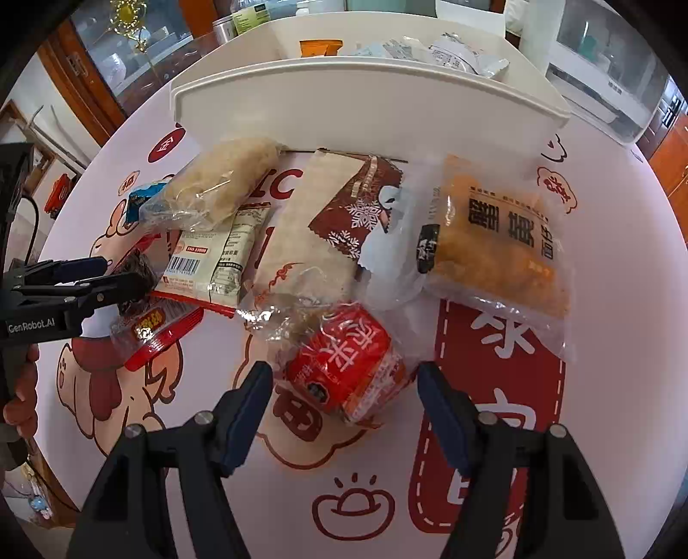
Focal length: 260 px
**Width across the red snack bag near 349,367, please.**
4.2cm

**How far is the white plastic bin from me, looking through this camera?**
13.1cm

**Distance from the red snack bag near 349,367 to the white plastic bin near 402,109?**
15.1cm

